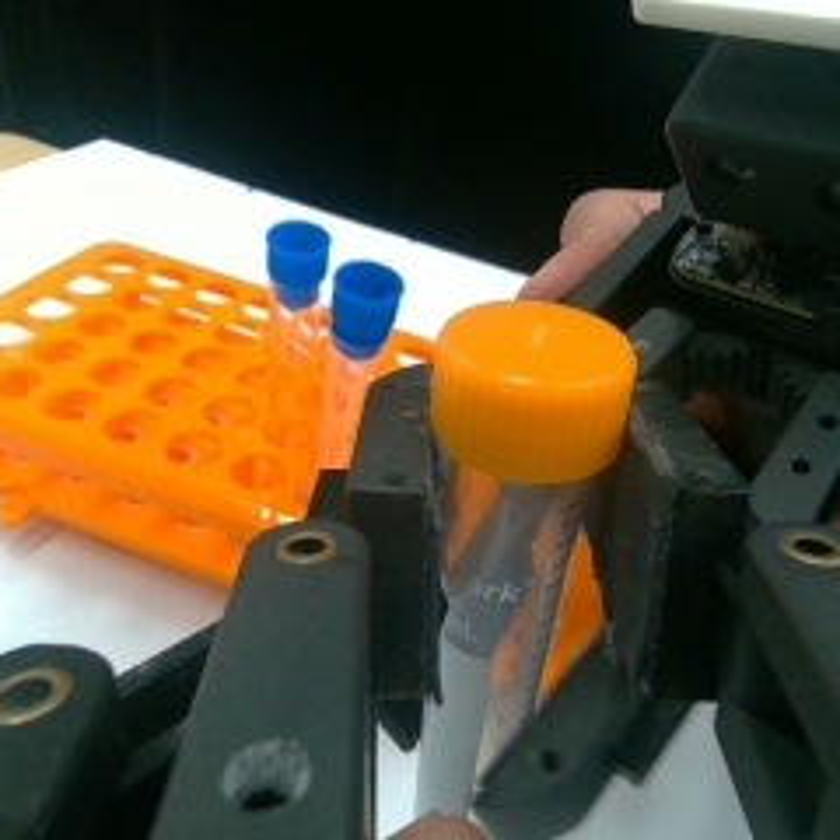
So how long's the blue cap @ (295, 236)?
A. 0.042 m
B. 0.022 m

B

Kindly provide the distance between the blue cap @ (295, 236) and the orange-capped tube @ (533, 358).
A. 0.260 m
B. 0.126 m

B

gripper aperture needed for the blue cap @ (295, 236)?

0.015 m.

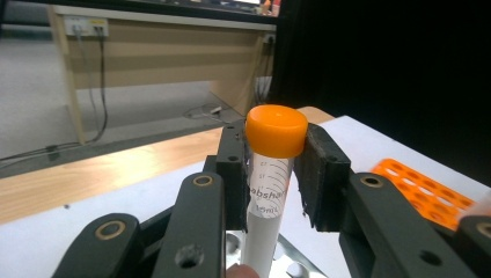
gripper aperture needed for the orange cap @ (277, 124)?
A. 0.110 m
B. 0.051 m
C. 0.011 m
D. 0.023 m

D

